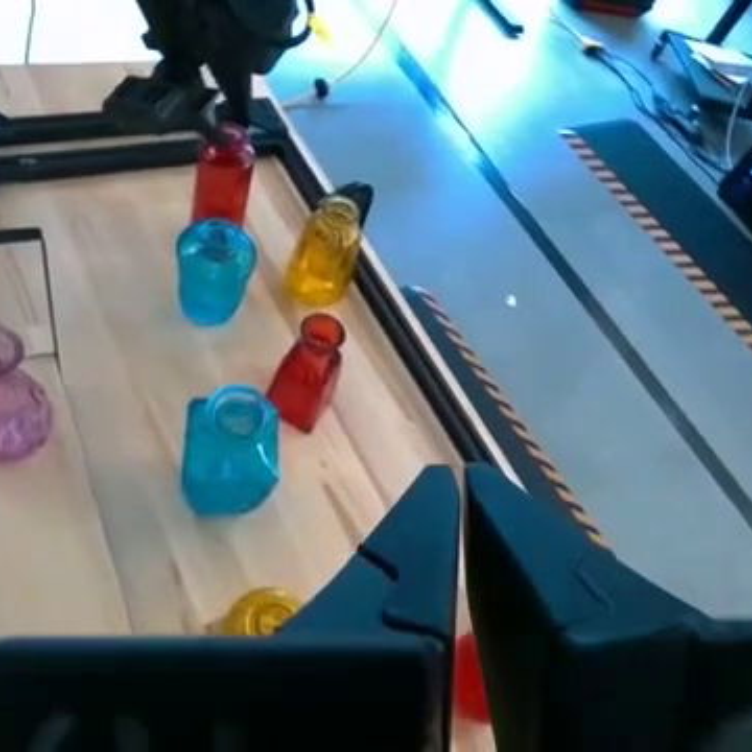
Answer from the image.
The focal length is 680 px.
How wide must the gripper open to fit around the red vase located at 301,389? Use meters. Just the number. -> 0.048
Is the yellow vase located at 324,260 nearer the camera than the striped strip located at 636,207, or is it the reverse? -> yellow vase
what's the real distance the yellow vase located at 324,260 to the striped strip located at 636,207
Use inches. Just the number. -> 88.1
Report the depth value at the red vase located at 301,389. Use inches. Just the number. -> 22.7
